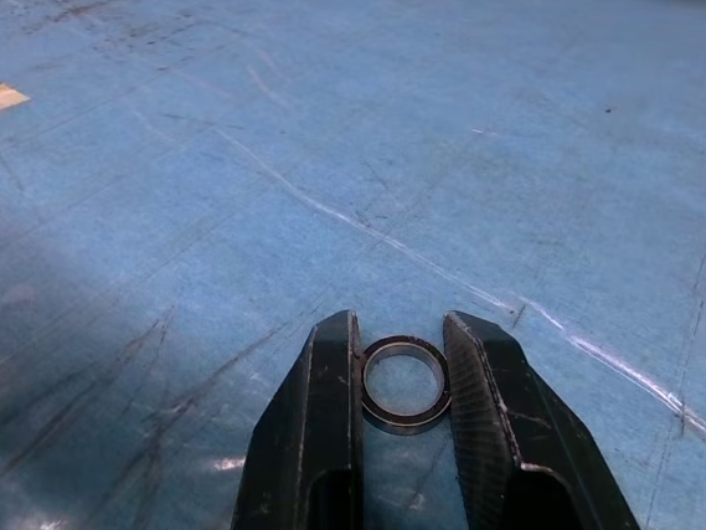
Q: What's the depth to point [39, 214]? Tell me briefly.
A: From the lens, point [39, 214] is about 13.5 cm away.
Q: Between point [606, 413] and point [694, 91], how far is it? Use a full sentence.
A: Taking depth into account, point [694, 91] and point [606, 413] are 17.4 cm apart.
Q: farther from camera: point [236, 160] than point [632, 328]? True or false?
A: true
Q: is point [694, 91] nearer to camera compared to point [377, 217]
True or false?
A: false
Q: Checking: how far is point [606, 413] from my camera right now? Tell me briefly.
A: Looking through the camera, point [606, 413] is about 9.9 cm away.
Q: the depth at point [170, 160]? Tell me briefly.
A: The scene depth at point [170, 160] is 15.6 cm.
Q: Estimate the true distance between point [377, 217] and point [632, 328]. Use a full sentence.
A: Measured point to point, point [377, 217] and point [632, 328] are 6.9 cm apart.
Q: How far apart are point [236, 160] and point [170, 160] in real space, point to point? Tell me briefly.
A: The distance of point [236, 160] from point [170, 160] is about 2.1 cm.
